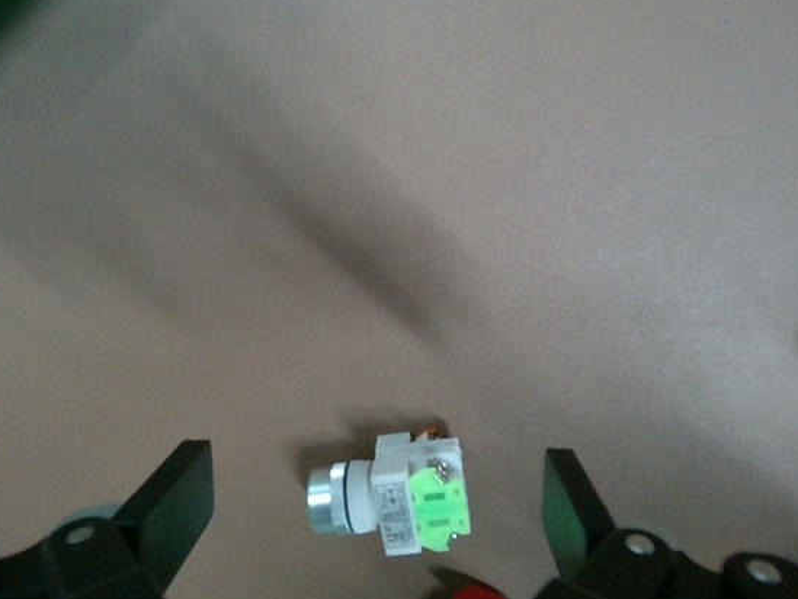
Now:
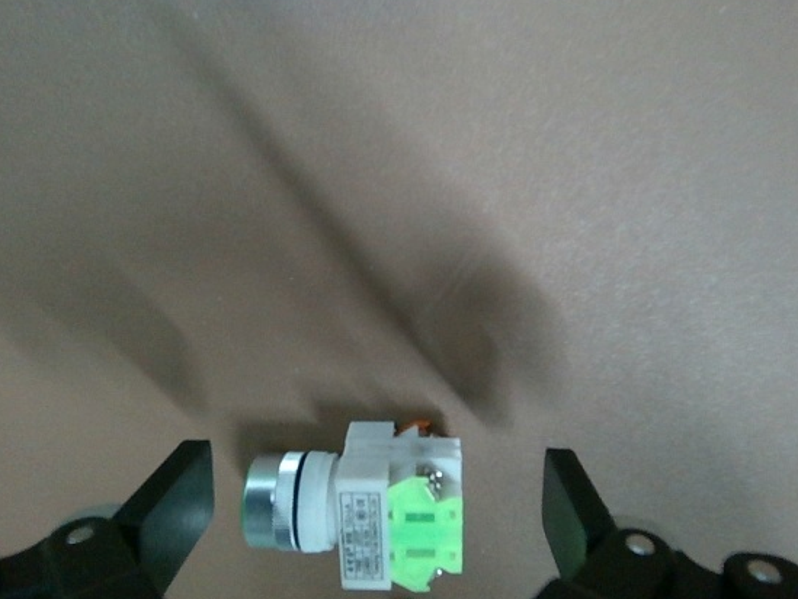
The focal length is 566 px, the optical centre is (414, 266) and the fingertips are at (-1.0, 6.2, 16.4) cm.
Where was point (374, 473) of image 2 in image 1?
[398, 469]
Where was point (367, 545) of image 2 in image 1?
[399, 522]
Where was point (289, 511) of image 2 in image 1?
[342, 505]
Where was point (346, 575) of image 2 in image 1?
[388, 545]
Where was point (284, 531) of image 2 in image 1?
[340, 520]
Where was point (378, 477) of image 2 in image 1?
[400, 471]
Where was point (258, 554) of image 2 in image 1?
[324, 539]
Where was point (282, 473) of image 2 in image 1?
[333, 478]
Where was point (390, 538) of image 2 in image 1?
[415, 514]
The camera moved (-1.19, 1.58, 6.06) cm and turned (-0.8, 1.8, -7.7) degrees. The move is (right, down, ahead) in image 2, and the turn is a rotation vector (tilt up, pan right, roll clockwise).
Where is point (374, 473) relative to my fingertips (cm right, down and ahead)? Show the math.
In image 1: (398, 469)
Lens distortion: small
With the camera's turn undone = (398, 469) rotated by (0.8, -1.8, 7.7) degrees = (354, 455)
Shift in x = 354 - 374 = -20 px
Pixels from centre = 354 - 414 = -60 px
Depth = (focal length * move right - pixels from centre * move ahead) / shift = (566 * (-1.19) - (-60) * 6.06) / (-20) = (-673.54 - (-363.6)) / (-20) = -309.94 / (-20) = 15.5 cm
Right of the camera = (x - centre x) * depth / focal length = (374 - 414) * 15.5 / 566 = -1.1 cm
Down from the camera = (y - centre y) * depth / focal length = (473 - 266) * 15.5 / 566 = 5.7 cm
From the fingertips = (right, down, depth) - fingertips = (-1.1, 5.7, 15.5) - (-1.0, 6.2, 16.4) = (-0.1, -0.5, -0.9) cm
Would the fingertips close on that exact spot? yes
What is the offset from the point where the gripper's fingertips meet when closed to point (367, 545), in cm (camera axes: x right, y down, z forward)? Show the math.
In image 1: (399, 522)
Lens distortion: small
With the camera's turn undone = (399, 522) rotated by (0.8, -1.8, 7.7) degrees = (348, 508)
Shift in y = 508 - 545 = -37 px
Pixels from centre = 508 - 266 = 242 px
Depth = (focal length * move down - pixels from centre * move ahead) / shift = (566 * 1.58 - 242 * 6.06) / (-37) = (894.28 - 1466.52) / (-37) = -572.24 / (-37) = 15.5 cm
Right of the camera = (x - centre x) * depth / focal length = (367 - 414) * 15.5 / 566 = -1.3 cm
Down from the camera = (y - centre y) * depth / focal length = (545 - 266) * 15.5 / 566 = 7.6 cm
From the fingertips = (right, down, depth) - fingertips = (-1.3, 7.6, 15.5) - (-1.0, 6.2, 16.4) = (-0.3, 1.4, -0.9) cm
Would the fingertips close on that exact spot? maybe
